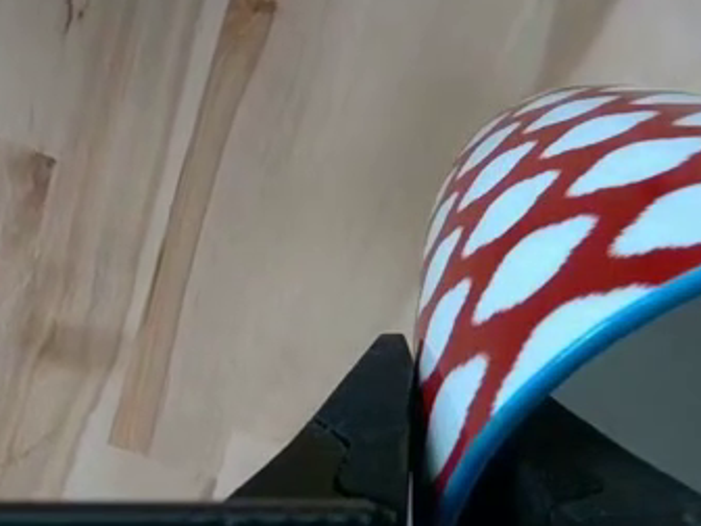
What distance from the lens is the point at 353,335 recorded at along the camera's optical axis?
239 millimetres

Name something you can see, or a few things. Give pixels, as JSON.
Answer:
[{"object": "red mug", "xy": [620, 289]}]

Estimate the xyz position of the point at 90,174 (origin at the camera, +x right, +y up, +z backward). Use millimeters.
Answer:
(-90, 31, -238)

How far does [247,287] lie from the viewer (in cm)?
24.0

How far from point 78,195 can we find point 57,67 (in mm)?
43

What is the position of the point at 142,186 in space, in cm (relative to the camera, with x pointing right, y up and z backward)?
(-7.2, 2.6, -23.6)

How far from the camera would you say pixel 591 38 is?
208 millimetres

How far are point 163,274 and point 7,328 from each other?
65mm

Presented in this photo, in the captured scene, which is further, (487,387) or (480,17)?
(480,17)

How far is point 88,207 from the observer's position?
24.0 cm

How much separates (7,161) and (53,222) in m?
0.026

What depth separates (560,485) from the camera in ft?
0.200

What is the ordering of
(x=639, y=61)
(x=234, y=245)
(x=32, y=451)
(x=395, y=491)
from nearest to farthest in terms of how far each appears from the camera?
(x=395, y=491)
(x=639, y=61)
(x=234, y=245)
(x=32, y=451)

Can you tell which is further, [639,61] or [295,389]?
[295,389]

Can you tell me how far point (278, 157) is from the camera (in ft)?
0.750

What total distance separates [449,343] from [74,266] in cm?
19.7

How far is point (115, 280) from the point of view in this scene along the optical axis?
245mm

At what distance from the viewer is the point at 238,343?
24.5 cm
